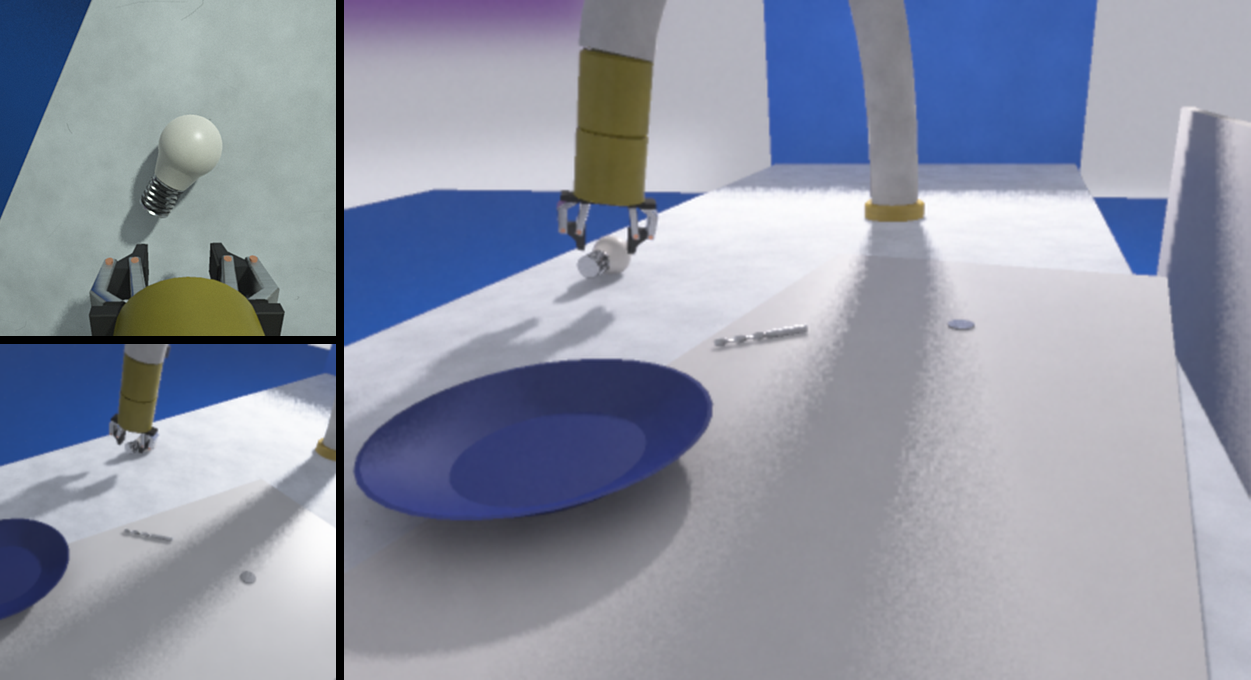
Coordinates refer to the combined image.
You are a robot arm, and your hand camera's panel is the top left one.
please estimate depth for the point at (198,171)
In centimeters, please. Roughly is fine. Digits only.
16
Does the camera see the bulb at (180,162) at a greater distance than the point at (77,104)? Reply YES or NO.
NO
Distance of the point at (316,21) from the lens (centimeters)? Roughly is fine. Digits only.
17
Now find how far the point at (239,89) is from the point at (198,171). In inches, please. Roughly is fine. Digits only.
3
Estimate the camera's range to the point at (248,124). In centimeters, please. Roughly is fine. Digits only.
19
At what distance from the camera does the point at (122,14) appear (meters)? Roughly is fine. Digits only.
0.18
